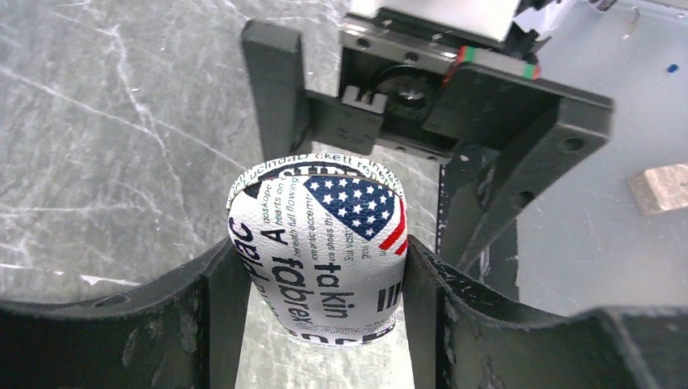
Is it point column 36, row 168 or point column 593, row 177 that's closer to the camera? point column 36, row 168
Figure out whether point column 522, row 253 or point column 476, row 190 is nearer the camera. point column 476, row 190
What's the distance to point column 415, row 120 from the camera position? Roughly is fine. 19 cm
